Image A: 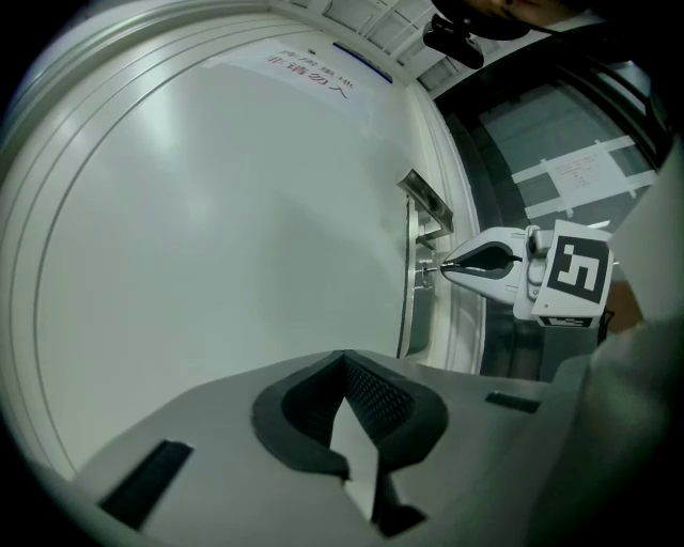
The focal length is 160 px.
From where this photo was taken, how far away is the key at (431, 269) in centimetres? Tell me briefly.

The key at (431, 269) appears at a camera distance of 24.8 cm.

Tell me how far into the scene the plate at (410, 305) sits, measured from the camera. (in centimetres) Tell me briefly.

The plate at (410, 305) sits 21.7 cm from the camera.

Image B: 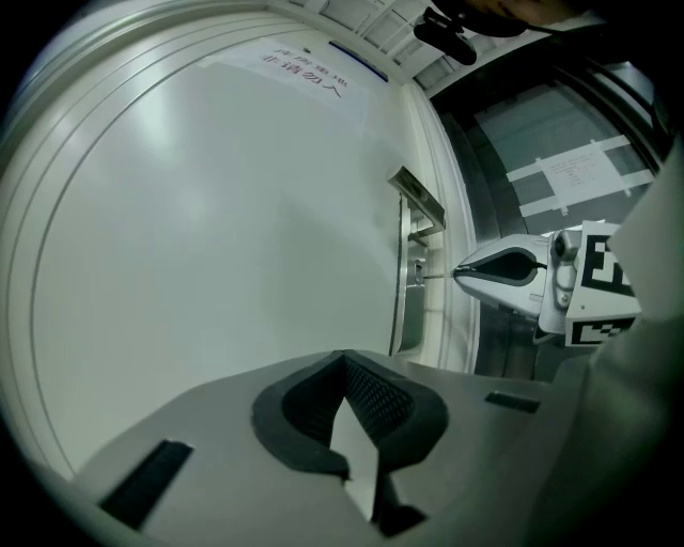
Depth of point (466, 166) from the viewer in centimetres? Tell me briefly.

The range from the camera to point (466, 166) is 51.7 cm.

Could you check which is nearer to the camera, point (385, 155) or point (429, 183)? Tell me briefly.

Comparing point (385, 155) and point (429, 183), the smaller distance from the camera belongs to point (385, 155).

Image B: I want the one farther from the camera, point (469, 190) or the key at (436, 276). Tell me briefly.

Of point (469, 190) and the key at (436, 276), the one with the larger depth is point (469, 190).

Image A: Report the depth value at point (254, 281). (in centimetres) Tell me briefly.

The distance from the camera to point (254, 281) is 12.5 cm.

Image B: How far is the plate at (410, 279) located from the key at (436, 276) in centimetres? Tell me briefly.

The real-world distance between the plate at (410, 279) and the key at (436, 276) is approximately 6.8 cm.

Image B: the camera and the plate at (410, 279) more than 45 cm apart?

No.

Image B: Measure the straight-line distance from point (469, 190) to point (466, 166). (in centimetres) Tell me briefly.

Going straight from point (469, 190) to point (466, 166) covers 14.5 cm.

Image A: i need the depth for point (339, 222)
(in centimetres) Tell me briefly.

The distance between the lens and point (339, 222) is 17.8 cm.

